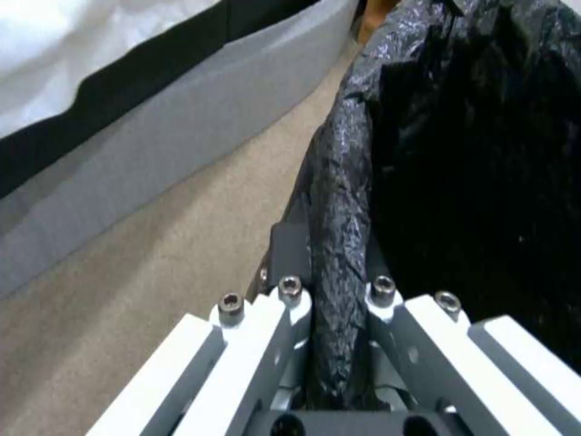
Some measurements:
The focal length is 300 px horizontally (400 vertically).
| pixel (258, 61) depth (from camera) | 0.627 m |
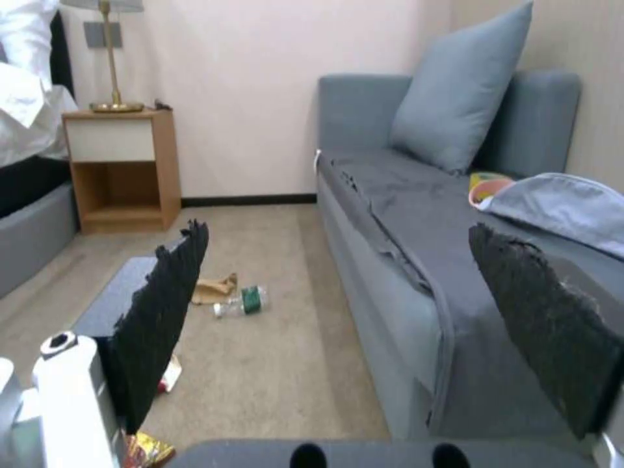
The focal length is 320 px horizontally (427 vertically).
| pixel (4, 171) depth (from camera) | 1.165 m |
